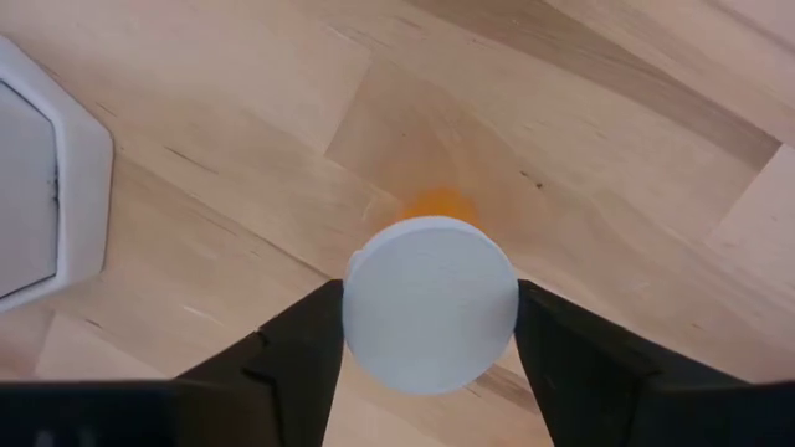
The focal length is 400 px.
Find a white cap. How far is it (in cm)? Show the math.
Location: (431, 286)
Endpoints: (430, 217), (430, 392)
Span in pixels = 392 − 217 = 175 px
Physical span ≈ 4.6 cm
Distance = focal length × physical span / span in pixels = 400 × 4.6 / 175 = 10.5 cm
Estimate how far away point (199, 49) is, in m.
0.167
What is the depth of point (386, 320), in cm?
10.0
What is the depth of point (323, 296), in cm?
9.2
